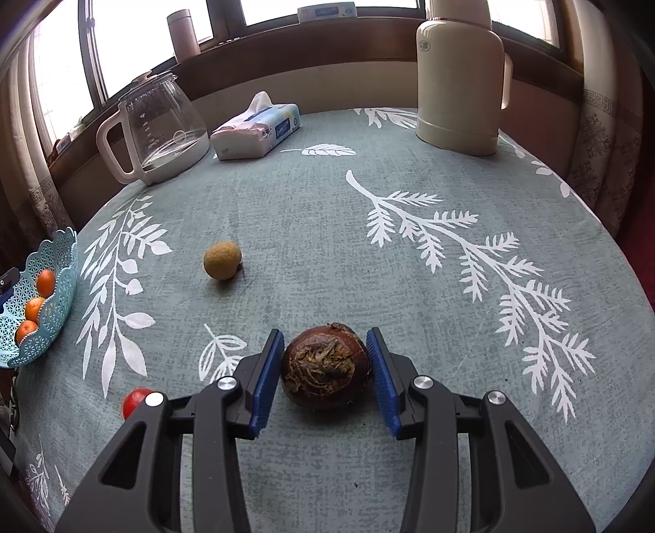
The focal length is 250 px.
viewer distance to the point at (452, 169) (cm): 23
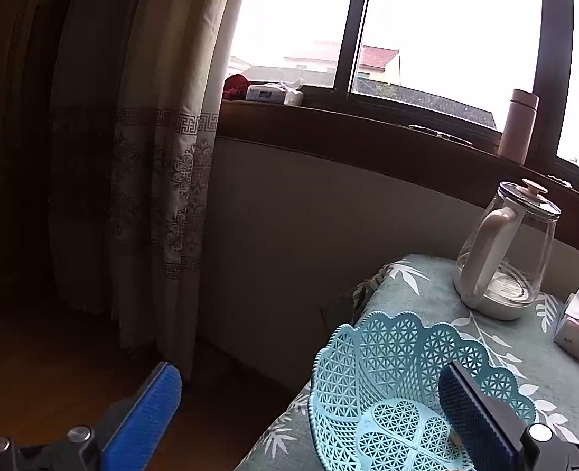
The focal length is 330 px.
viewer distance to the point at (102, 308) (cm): 120
